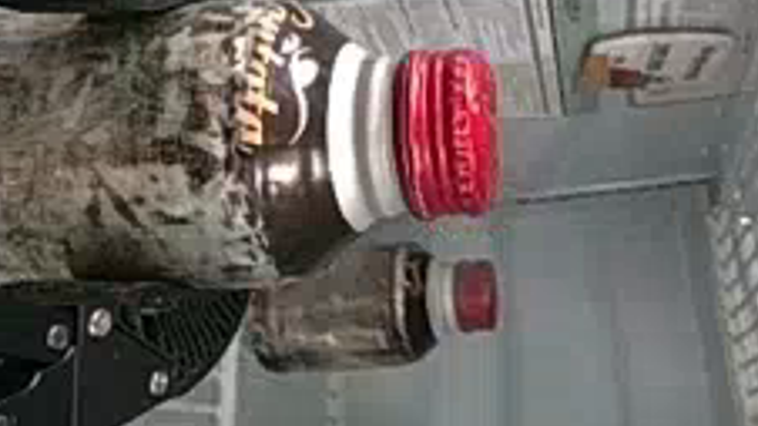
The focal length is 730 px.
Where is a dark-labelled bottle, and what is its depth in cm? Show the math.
Position in the image: (182, 145)
Endpoints: (182, 10), (192, 282)
Apparent size = √((192 − 182)² + (282 − 10)²) = 272 px
Physical size ≈ 5.3 cm
Distance = focal length × physical size / apparent size = 730 × 5.3 / 272 = 14.2 cm
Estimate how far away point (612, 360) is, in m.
0.513
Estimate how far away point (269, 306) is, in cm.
37.5
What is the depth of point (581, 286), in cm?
53.4
